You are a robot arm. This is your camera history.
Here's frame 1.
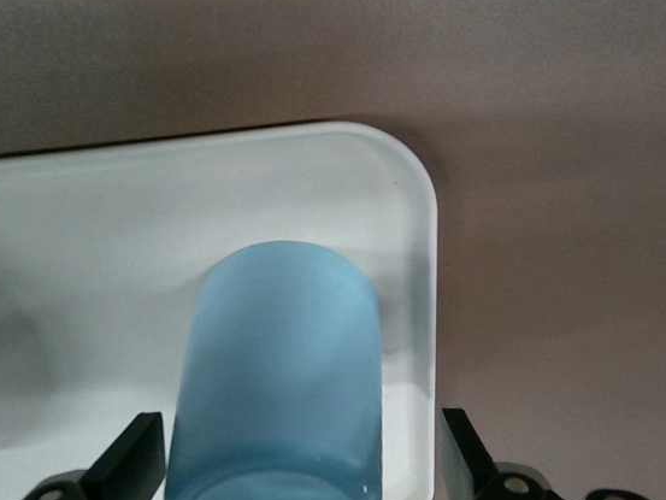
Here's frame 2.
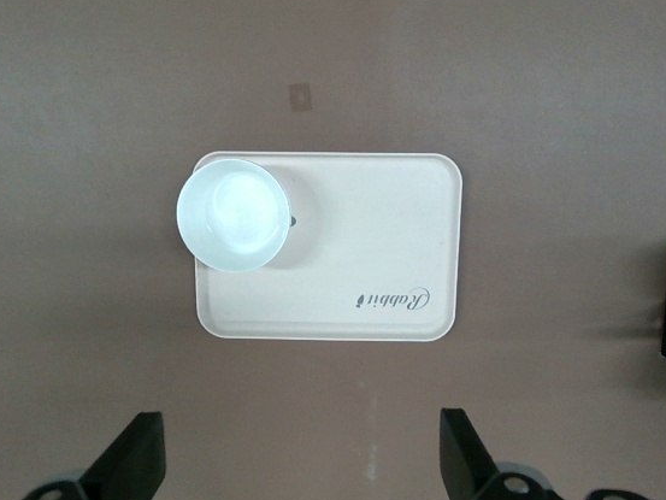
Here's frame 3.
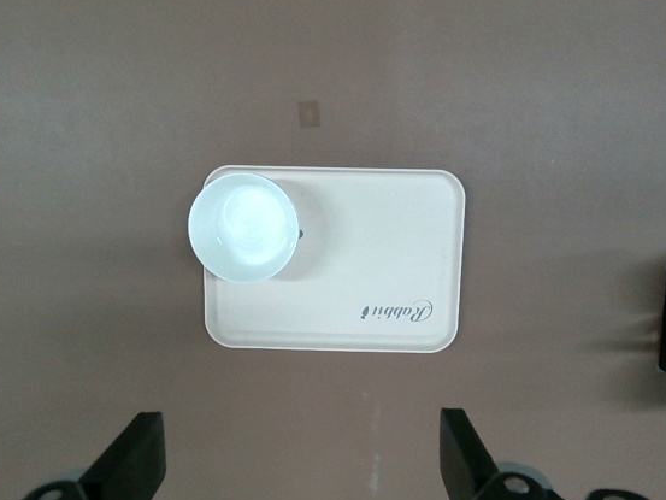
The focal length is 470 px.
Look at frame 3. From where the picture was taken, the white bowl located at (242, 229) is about 54.1 cm away.
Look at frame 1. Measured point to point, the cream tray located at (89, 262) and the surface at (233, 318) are 6.6 cm apart.
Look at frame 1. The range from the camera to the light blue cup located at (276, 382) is 12.8 cm.
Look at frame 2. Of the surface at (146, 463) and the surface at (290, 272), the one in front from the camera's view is the surface at (146, 463).
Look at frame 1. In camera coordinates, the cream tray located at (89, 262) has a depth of 17.4 cm.
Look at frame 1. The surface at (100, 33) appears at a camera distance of 14.0 cm.
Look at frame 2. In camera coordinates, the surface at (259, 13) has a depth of 50.6 cm.
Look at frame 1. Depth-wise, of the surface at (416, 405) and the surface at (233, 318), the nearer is the surface at (233, 318).
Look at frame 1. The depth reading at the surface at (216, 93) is 15.0 cm.
